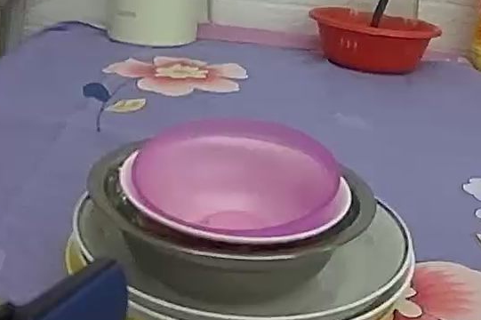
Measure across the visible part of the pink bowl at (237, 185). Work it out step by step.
Physical size ≈ 10.9 cm
Edges: (120, 182), (345, 182)
Size in the image = 345 − 120 = 225 px
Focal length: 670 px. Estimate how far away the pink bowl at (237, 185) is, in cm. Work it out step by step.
Depth = focal length × physical size ÷ size in the image = 670 × 10.9 ÷ 225 = 32.5 cm
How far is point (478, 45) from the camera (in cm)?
97.7
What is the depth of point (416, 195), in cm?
50.6
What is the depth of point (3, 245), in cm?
34.5
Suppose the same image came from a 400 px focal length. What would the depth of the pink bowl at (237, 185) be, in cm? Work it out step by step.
Depth = focal length × physical size ÷ size in the image = 400 × 10.9 ÷ 225 = 19.4 cm
